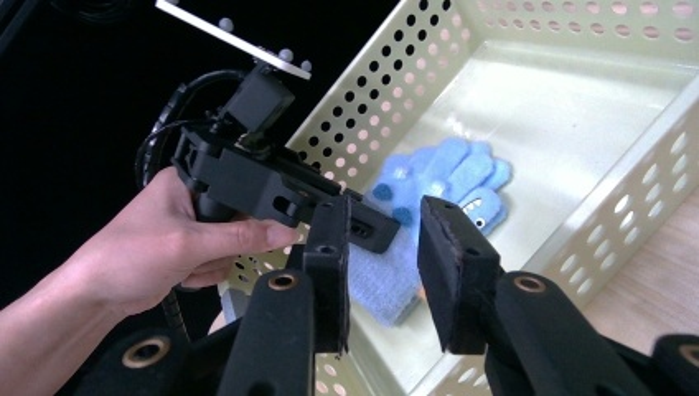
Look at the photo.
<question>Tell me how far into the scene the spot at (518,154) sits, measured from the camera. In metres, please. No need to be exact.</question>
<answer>0.24 m</answer>
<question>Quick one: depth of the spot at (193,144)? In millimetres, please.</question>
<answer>198 mm</answer>
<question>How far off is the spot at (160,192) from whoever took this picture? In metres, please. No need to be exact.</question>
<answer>0.22 m</answer>
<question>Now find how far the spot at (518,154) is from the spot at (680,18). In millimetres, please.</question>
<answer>99 mm</answer>
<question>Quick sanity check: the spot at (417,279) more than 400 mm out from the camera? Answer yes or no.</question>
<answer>no</answer>
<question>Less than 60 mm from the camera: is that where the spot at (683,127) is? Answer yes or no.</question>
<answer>no</answer>
